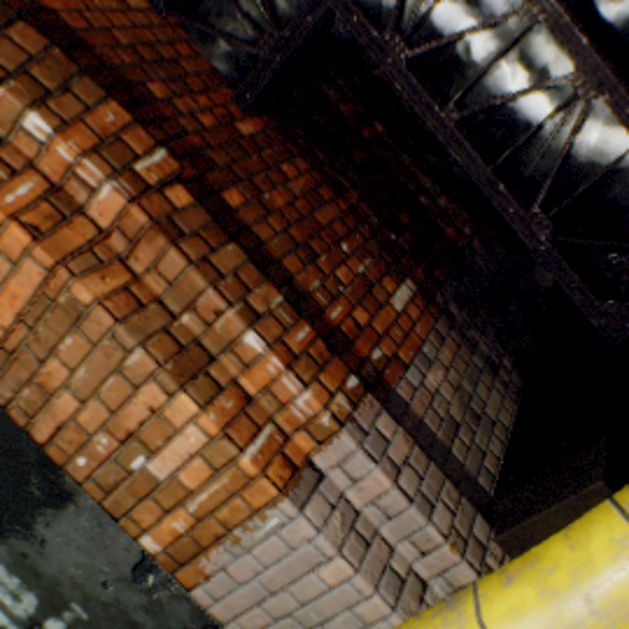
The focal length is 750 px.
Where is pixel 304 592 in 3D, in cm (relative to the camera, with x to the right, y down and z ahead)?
(-4, 98, 249)

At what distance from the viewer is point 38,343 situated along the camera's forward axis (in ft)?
8.25

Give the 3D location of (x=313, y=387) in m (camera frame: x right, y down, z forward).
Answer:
(0.00, 0.27, 2.61)

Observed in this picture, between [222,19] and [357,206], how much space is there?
1090 millimetres

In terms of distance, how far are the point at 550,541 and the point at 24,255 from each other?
178cm

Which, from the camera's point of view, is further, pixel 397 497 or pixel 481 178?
pixel 481 178

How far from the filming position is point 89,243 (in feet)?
8.13

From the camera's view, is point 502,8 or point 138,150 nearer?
point 138,150

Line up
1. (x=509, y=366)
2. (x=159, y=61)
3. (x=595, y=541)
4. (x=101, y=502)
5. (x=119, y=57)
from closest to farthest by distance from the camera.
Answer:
(x=595, y=541), (x=101, y=502), (x=119, y=57), (x=159, y=61), (x=509, y=366)

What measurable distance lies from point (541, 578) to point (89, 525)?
259 cm

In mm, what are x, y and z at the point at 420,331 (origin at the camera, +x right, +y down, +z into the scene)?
(534, 110, 3733)

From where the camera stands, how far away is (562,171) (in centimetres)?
352

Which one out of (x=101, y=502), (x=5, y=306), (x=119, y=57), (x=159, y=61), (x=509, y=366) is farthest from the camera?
(x=509, y=366)

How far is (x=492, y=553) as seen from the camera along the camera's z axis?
2739mm

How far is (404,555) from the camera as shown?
262 cm

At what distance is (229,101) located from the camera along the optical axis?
12.5ft

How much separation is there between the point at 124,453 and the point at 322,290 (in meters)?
1.17

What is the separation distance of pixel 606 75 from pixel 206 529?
242cm

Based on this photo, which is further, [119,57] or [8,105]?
[119,57]

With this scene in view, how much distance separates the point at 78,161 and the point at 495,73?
1.89 m

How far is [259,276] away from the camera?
282 cm

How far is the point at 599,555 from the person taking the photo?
1.87 meters

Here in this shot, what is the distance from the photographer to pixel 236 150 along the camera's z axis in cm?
355
